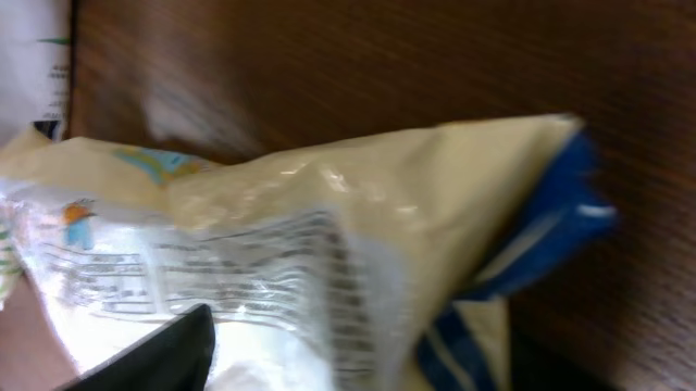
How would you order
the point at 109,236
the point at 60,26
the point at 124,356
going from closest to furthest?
the point at 124,356 → the point at 109,236 → the point at 60,26

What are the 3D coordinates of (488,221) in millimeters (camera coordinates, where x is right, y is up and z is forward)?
(33, -6, 80)

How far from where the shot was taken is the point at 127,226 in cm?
10.8

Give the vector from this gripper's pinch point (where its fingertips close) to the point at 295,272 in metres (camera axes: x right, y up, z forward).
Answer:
(-0.013, 0.014, 0.001)

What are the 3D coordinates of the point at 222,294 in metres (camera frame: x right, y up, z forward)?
(-0.037, -0.031, 0.107)

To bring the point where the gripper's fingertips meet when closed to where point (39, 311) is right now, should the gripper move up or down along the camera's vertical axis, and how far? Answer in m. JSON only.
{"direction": "down", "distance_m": 0.041}

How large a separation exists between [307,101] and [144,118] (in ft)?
0.273

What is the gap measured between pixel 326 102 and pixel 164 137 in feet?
0.257

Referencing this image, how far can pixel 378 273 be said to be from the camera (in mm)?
85

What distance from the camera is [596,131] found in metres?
0.078

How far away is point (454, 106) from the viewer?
9.1cm

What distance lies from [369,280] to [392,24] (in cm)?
6.8

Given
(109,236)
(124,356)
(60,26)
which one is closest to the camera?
(124,356)

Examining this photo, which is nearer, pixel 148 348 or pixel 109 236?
pixel 148 348

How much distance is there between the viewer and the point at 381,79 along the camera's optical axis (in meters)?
0.099

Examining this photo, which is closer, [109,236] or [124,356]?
[124,356]

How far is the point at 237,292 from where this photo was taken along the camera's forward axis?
10.5cm

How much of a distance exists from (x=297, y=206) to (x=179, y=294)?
0.053 meters

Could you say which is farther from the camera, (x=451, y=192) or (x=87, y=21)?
(x=87, y=21)

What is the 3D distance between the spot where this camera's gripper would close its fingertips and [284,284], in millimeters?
20

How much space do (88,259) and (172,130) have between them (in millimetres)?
56

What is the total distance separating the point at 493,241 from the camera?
0.273 feet

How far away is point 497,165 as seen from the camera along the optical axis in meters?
0.078

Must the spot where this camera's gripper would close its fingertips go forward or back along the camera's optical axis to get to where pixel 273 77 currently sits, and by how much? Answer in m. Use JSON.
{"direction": "forward", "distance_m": 0.021}

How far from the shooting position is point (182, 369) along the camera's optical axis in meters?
0.075

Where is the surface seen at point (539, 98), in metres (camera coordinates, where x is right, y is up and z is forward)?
(0.046, 0.022, 0.082)
